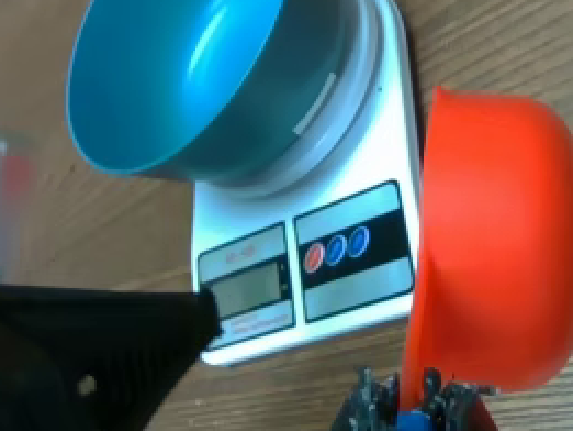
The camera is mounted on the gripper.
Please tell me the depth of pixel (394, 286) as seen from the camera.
That's 33.5 cm.

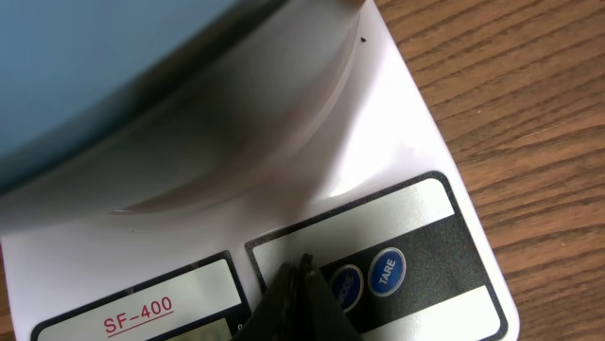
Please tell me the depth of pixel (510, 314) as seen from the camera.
That's 9.5 cm.

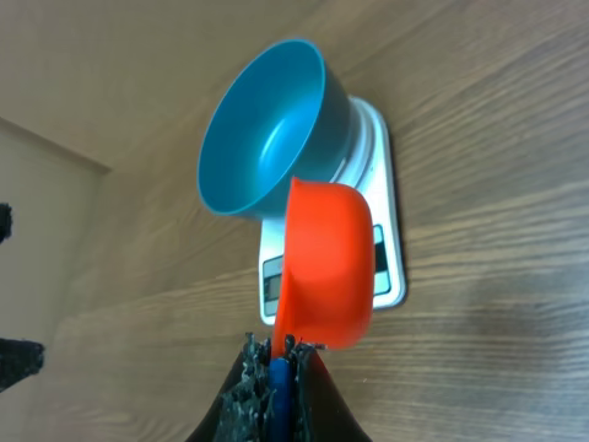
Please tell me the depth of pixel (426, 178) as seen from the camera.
That's 33.0 cm.

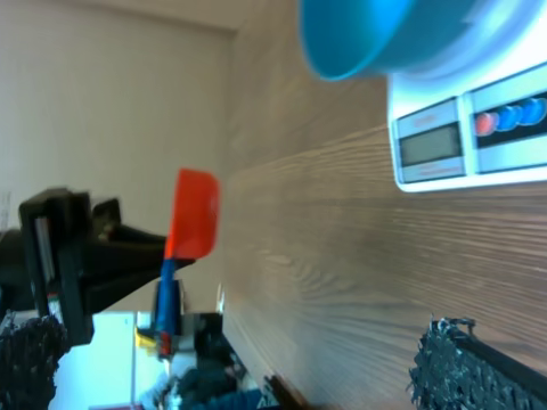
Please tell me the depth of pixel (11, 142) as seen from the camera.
That's 89.3 cm.

